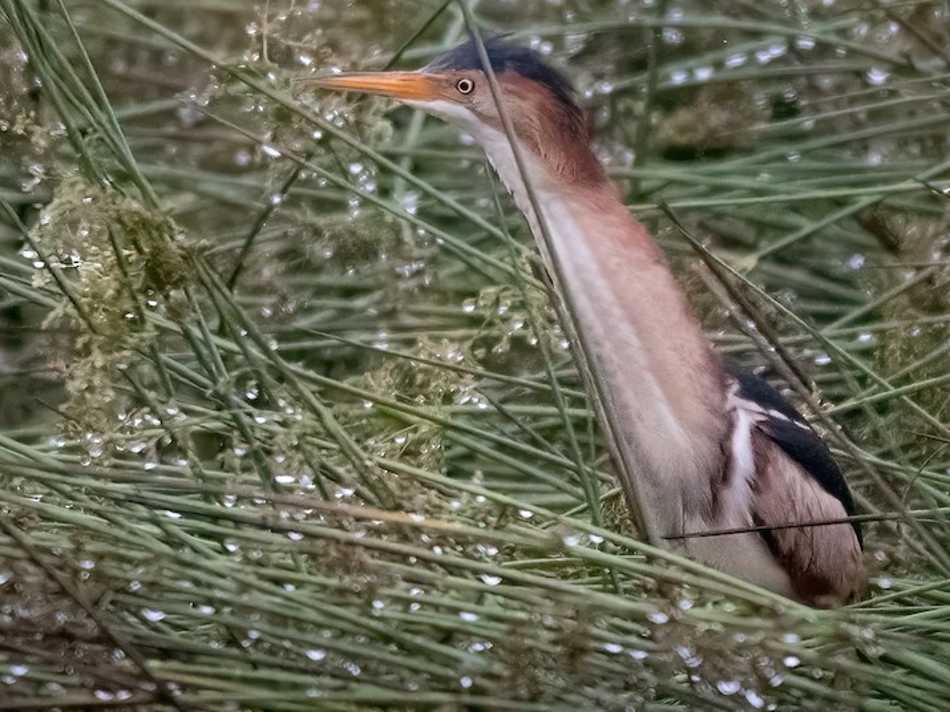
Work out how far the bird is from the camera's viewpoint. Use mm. 804
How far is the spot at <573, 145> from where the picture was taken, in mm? 832
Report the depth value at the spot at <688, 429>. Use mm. 812
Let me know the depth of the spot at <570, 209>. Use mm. 819
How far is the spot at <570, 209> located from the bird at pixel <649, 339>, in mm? 50
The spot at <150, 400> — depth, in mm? 766
